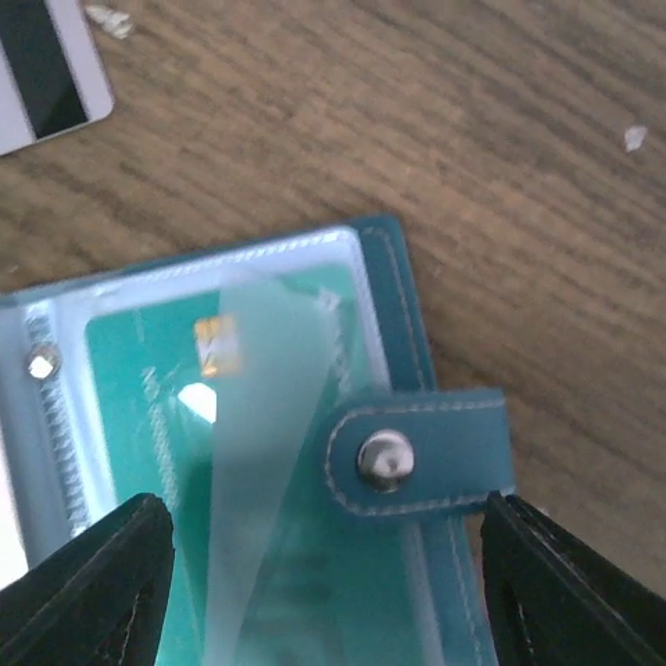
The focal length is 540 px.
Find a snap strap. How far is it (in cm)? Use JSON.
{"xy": [412, 451], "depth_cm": 9.0}
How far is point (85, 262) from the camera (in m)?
0.115
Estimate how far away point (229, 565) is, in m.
0.100
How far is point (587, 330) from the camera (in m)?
0.117
